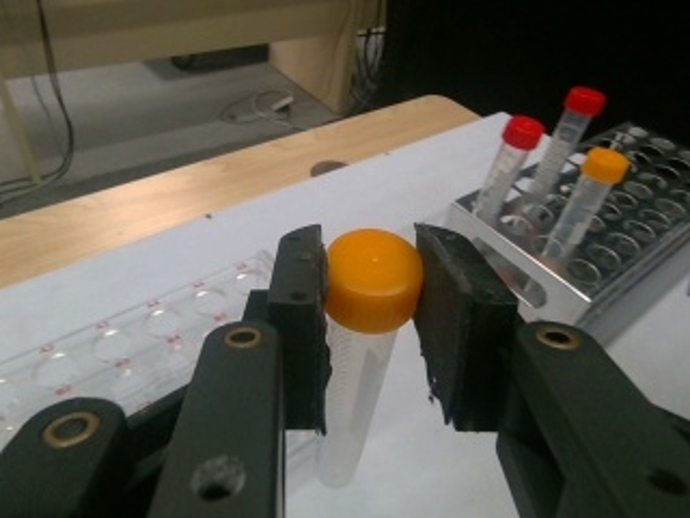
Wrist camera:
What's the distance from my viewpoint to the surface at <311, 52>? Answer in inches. 77.8 in
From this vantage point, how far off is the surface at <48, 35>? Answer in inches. 44.4 in
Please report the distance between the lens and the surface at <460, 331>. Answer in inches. 3.0 in
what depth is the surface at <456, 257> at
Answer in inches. 3.5 in
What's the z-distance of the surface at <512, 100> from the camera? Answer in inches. 46.3 in
